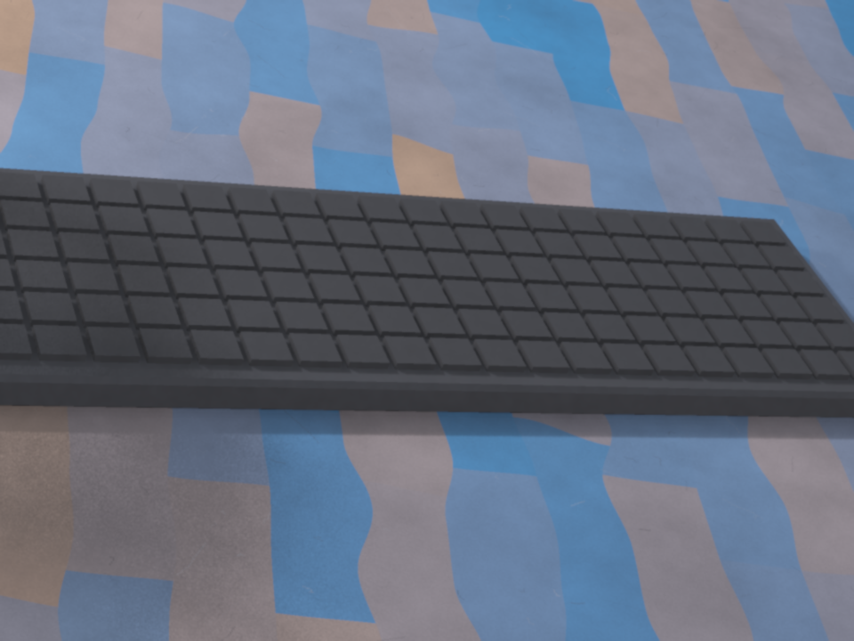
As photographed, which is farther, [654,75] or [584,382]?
[654,75]

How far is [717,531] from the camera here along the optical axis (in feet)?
2.323

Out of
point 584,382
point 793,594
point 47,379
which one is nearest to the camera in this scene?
point 47,379

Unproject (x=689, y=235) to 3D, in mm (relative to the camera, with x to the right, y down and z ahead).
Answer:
(117, -38, 848)

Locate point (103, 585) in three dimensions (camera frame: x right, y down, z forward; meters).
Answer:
(-0.101, 0.083, 0.595)

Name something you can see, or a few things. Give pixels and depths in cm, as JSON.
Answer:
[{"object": "keyboard", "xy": [403, 304], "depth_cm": 74.0}]

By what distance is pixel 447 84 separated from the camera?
93.6 cm

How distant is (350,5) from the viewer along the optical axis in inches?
38.41

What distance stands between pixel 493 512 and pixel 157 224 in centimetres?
17.4

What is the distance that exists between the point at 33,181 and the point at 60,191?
0.011 metres

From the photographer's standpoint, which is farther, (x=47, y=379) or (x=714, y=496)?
(x=714, y=496)

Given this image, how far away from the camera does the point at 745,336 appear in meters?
0.792

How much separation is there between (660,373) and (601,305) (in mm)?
42

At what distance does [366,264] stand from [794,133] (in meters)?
0.343

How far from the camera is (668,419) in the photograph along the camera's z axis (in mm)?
758

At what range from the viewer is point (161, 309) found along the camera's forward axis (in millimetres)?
690

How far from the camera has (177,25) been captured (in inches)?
35.62

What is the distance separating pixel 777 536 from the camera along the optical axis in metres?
0.716
